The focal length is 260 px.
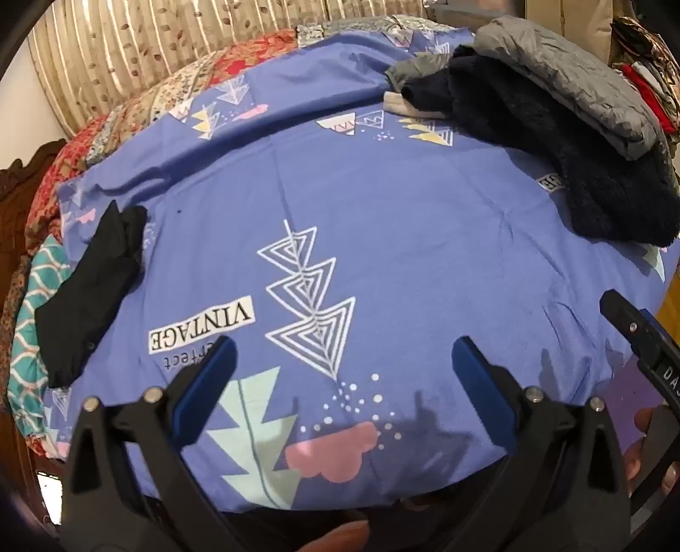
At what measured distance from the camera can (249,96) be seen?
467mm

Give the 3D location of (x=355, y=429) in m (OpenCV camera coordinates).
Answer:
(0.010, 0.134, 0.193)

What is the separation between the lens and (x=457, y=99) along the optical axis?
0.348 metres

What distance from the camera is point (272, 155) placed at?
45.6cm

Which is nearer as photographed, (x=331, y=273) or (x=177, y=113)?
(x=331, y=273)

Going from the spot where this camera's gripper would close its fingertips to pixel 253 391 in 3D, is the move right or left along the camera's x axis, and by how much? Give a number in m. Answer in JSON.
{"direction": "left", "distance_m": 0.090}

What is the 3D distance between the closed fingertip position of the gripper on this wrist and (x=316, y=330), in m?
0.129

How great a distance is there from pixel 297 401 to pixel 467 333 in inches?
6.58

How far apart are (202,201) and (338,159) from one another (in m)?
0.258

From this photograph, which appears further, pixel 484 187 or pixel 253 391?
pixel 484 187

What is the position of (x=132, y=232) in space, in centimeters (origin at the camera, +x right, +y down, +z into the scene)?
(-39.7, -7.3, 37.1)

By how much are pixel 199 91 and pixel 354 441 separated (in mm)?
760

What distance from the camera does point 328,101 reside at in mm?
470

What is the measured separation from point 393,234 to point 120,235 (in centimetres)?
46.3

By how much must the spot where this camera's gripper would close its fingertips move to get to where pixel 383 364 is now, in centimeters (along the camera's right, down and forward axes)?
(3.5, 4.8, 9.0)

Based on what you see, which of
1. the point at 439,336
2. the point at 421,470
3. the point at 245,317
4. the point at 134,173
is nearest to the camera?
the point at 421,470

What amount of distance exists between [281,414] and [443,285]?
19.9 centimetres

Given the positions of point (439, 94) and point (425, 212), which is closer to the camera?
point (425, 212)

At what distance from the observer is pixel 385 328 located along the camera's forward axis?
239 mm

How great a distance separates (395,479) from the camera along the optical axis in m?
0.162

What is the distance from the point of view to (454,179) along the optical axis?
329mm

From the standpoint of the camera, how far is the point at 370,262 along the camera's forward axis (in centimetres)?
28.3

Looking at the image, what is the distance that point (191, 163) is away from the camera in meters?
0.466

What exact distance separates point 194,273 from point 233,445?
23.5 cm

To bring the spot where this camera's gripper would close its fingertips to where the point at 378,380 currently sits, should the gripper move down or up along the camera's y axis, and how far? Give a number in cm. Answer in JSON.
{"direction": "down", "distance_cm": 6.1}

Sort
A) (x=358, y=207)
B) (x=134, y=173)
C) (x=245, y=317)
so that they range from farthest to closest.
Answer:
(x=134, y=173) → (x=358, y=207) → (x=245, y=317)

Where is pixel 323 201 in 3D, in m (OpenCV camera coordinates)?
(-0.029, -0.096, 0.354)
